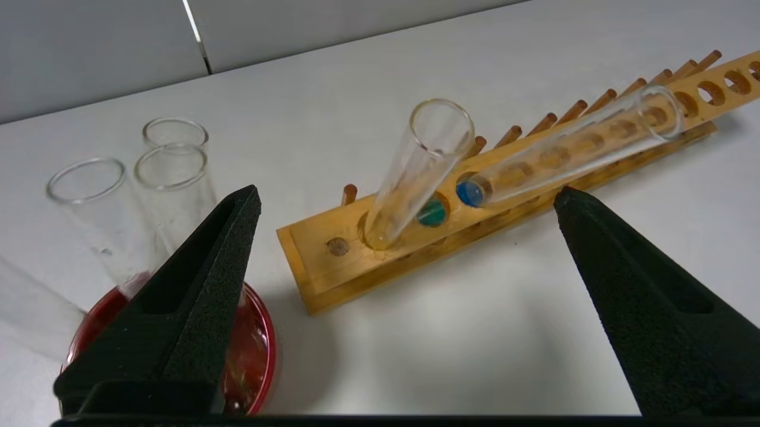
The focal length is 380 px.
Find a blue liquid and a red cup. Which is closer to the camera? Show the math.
Blue liquid: at (471, 194), depth ≈ 20.7 cm
Red cup: at (252, 340), depth ≈ 18.1 cm
Depths: 18.1 < 20.7
Answer: red cup
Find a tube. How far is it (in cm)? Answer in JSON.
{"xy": [637, 123], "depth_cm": 24.5}
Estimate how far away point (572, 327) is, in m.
0.277
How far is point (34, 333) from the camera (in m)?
0.229
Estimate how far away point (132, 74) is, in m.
0.287
